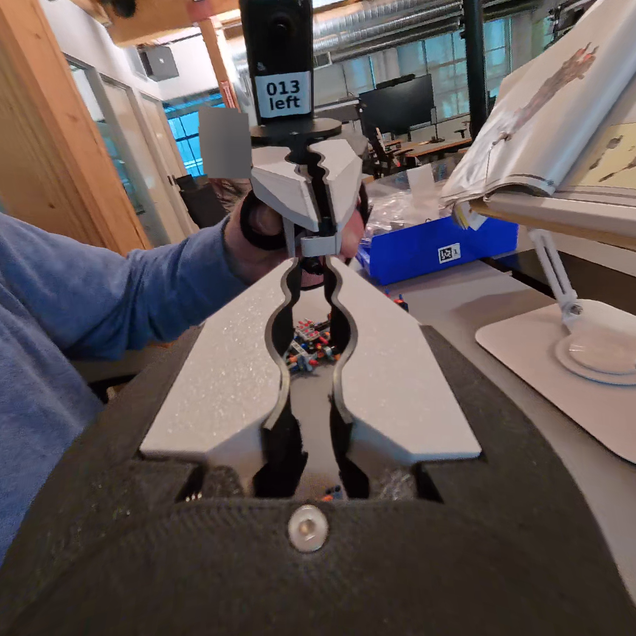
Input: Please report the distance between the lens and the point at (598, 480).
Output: That's 266 millimeters.
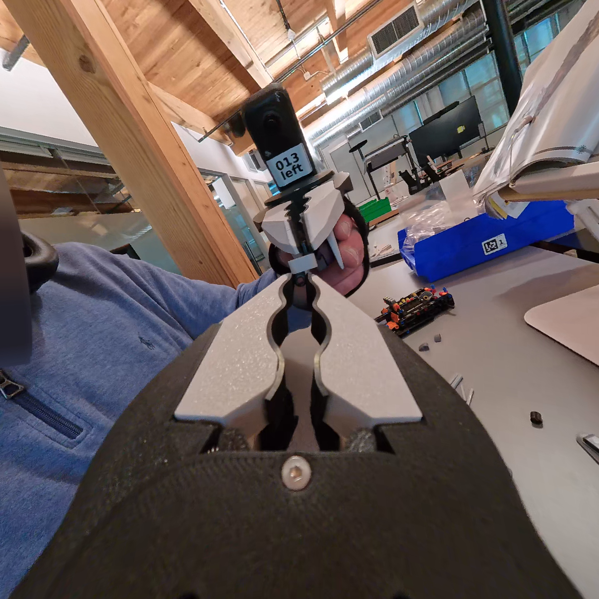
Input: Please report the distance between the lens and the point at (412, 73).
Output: That's 4773 millimeters.
